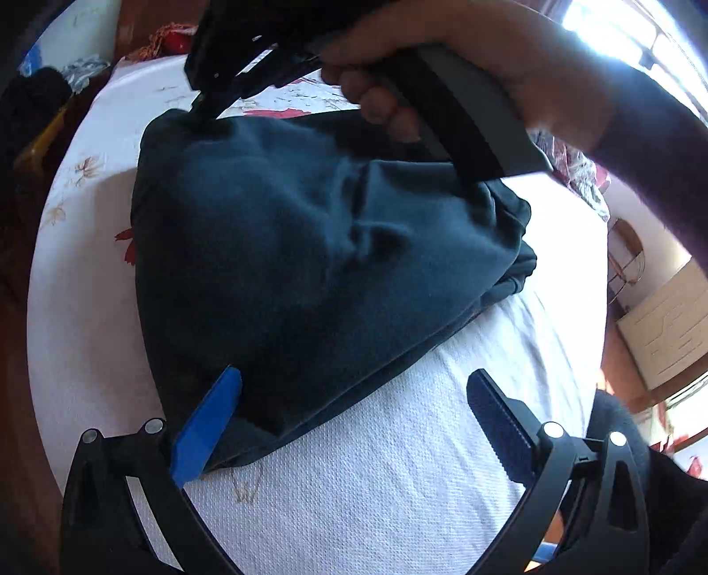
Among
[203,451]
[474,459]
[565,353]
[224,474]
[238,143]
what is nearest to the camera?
[203,451]

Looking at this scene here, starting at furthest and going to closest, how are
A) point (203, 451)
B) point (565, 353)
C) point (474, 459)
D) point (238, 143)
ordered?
point (565, 353) > point (238, 143) > point (474, 459) > point (203, 451)

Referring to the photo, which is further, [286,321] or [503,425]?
[286,321]

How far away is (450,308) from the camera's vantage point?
4.89 inches

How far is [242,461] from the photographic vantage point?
92 millimetres

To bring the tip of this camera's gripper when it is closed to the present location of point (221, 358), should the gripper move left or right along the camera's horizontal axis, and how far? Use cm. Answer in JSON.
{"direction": "left", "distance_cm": 5.1}

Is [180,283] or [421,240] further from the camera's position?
[421,240]

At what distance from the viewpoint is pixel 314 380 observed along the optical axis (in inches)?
3.84

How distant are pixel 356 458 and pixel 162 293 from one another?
118mm

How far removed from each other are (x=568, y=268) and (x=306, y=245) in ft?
1.361

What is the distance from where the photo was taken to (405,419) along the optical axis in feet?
0.425

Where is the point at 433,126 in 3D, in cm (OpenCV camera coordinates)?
(2.9, -6.2, 8.2)

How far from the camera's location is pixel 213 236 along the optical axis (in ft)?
0.356

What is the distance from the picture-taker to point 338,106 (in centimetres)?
38.6

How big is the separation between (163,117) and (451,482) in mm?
315

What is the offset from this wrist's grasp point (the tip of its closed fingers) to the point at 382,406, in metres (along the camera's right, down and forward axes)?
(0.015, 0.021, 0.000)

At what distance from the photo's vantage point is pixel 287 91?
1.259 feet

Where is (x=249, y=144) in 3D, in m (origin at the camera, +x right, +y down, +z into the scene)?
(-0.068, -0.100, 0.152)

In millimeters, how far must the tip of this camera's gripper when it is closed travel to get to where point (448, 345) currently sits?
70

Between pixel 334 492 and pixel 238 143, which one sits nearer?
pixel 334 492

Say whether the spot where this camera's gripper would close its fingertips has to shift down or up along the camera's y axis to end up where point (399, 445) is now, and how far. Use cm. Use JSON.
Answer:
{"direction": "down", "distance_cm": 4.0}

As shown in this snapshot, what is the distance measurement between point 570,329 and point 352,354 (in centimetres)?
28.2

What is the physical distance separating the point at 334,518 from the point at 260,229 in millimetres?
136

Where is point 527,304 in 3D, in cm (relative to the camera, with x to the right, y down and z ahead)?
(16.8, 0.8, 22.6)

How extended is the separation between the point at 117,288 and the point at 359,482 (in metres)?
0.169

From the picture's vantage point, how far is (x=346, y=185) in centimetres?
15.6

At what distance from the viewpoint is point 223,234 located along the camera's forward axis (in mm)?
110
